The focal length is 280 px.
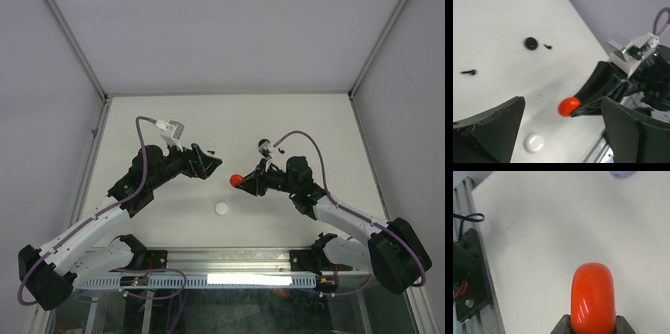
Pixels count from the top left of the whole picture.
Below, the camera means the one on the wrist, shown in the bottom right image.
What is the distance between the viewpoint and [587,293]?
0.403ft

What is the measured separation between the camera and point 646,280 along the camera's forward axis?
0.992ft

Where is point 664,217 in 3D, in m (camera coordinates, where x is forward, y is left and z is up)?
(0.332, -0.126, 0.043)

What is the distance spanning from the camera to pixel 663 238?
31.7 cm

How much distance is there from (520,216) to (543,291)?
179 millimetres

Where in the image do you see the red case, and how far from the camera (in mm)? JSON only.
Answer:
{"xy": [594, 304], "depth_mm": 119}

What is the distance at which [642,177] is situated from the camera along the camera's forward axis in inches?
15.35

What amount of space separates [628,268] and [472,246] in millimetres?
326

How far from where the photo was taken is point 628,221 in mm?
363

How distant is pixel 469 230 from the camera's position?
1.906 ft

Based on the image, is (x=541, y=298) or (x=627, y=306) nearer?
(x=627, y=306)

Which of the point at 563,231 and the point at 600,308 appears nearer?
the point at 600,308

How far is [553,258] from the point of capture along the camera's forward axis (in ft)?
1.345

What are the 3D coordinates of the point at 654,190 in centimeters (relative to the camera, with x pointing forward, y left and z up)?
(36.3, -12.3, 8.1)

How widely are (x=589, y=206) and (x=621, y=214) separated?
64mm

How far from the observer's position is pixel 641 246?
0.331 m

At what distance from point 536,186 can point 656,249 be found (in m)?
0.292

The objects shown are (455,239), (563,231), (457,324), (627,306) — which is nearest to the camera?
(627,306)
